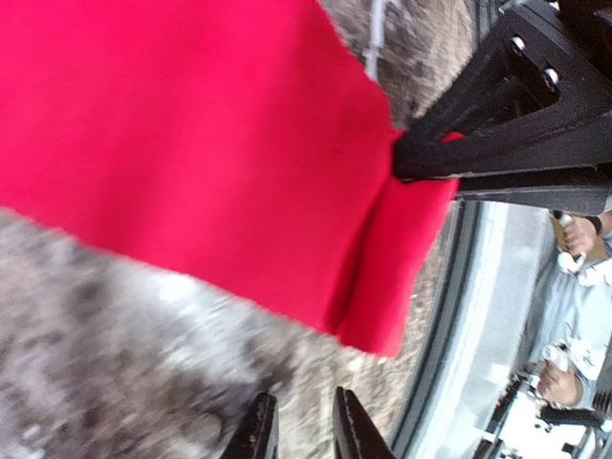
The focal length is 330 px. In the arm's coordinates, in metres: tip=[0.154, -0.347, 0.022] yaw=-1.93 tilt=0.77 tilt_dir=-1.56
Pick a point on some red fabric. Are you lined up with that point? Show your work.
Red fabric: at (207, 141)
Where the gripper would land if lowered straight down: (282, 386)
Offset right in the picture ≈ -0.024 m
Offset up in the picture ≈ 0.074 m
Picture right, in the arm's axes = (cos(yaw), sin(yaw)) = (cos(-1.93), sin(-1.93)) = (-0.352, -0.936)
Picture up, in the arm's axes = (-sin(yaw), cos(yaw)) = (0.936, -0.352)
Move = offset right * picture right + offset up * picture up = -0.024 * (-0.352, -0.936) + 0.074 * (0.936, -0.352) = (0.078, -0.004) m
Target = tip + move = (0.154, -0.347) + (0.078, -0.004) = (0.232, -0.351) m
Length of the move = sqrt(0.078^2 + (-0.004)^2) = 0.078 m
Lined up (within 0.02 m)? 0.078 >= 0.02, so no
